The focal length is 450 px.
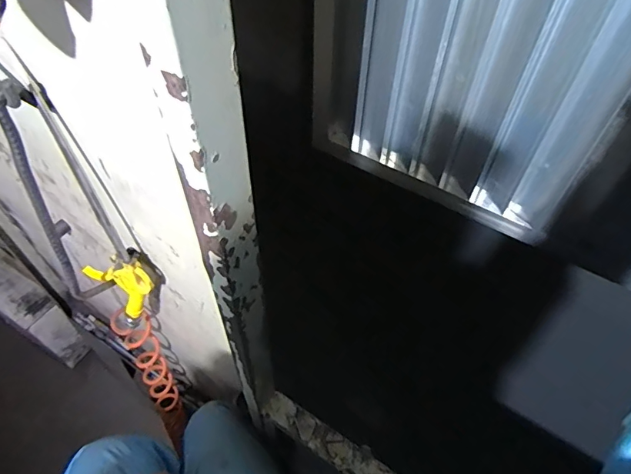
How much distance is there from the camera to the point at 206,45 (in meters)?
0.213

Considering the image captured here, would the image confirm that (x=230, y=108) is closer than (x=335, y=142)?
Yes

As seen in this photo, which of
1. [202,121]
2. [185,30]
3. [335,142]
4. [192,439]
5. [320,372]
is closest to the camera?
[185,30]

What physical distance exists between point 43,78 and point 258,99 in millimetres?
1362

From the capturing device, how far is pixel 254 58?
159.3 centimetres

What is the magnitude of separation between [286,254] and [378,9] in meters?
1.310

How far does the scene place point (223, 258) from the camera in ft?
1.089

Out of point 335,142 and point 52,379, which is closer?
point 335,142

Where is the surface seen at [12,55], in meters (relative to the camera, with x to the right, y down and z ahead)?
(-0.263, -0.158, 0.387)

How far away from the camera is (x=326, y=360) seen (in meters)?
1.948

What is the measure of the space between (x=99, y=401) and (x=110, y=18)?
1.515m

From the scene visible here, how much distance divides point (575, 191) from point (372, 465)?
0.653m

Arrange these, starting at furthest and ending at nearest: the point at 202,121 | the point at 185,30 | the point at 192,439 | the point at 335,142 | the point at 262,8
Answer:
the point at 262,8, the point at 335,142, the point at 192,439, the point at 202,121, the point at 185,30

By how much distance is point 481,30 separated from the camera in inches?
30.76

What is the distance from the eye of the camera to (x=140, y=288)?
54.7 cm

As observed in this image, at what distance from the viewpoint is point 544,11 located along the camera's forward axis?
70.1 centimetres

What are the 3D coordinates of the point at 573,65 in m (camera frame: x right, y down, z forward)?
(0.421, -0.281, 0.726)

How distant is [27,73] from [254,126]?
1.400 m

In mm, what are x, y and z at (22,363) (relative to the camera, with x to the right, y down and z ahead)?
(-1041, 450, 1583)

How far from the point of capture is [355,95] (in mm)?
1049

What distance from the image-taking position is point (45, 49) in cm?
39.3

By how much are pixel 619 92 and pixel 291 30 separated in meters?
1.091
